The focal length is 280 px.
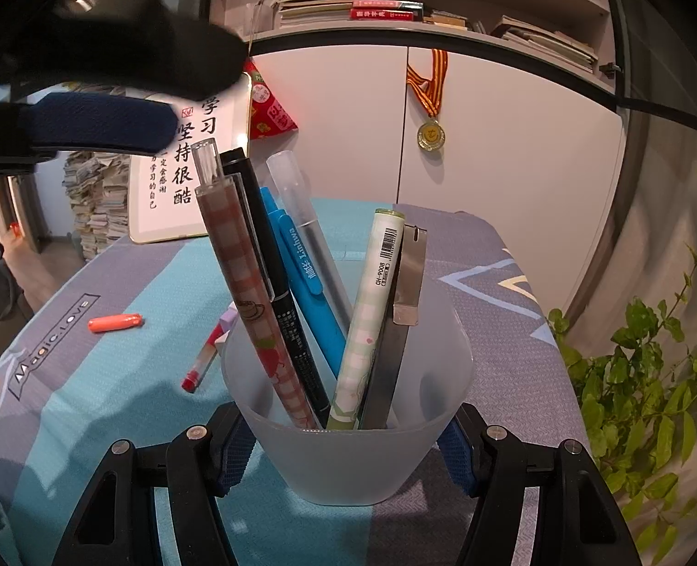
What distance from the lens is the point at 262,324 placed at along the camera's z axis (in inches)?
3.02

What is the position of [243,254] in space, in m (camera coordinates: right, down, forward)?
(-0.026, -0.007, 0.067)

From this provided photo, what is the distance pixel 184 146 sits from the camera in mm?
312

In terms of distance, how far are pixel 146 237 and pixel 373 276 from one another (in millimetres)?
384

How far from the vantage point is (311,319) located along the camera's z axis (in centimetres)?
9.9

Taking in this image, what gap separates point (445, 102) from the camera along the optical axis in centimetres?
46.7

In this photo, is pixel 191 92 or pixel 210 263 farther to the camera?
pixel 210 263

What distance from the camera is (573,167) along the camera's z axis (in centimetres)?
44.7

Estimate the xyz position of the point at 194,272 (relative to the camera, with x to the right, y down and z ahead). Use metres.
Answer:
(-0.165, -0.014, 0.272)

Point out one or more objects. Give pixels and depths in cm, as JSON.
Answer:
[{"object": "green pen", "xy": [372, 310], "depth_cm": 8.8}, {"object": "black marker", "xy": [280, 282], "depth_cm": 8.6}, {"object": "orange cap", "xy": [116, 322], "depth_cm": 19.1}, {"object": "checked pen", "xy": [253, 305], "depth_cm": 7.4}, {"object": "frosted cup", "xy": [349, 448], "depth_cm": 6.4}, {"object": "red-tipped pen", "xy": [202, 365], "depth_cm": 17.4}]

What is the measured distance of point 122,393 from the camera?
0.475ft

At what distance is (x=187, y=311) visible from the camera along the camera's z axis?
222 mm

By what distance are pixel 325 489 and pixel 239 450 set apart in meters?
0.038

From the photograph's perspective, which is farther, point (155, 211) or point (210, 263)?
point (155, 211)

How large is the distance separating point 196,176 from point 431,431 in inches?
15.32

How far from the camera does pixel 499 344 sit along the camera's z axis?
0.653 ft

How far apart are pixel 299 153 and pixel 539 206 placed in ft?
1.837

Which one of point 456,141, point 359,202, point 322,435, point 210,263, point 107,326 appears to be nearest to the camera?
point 322,435
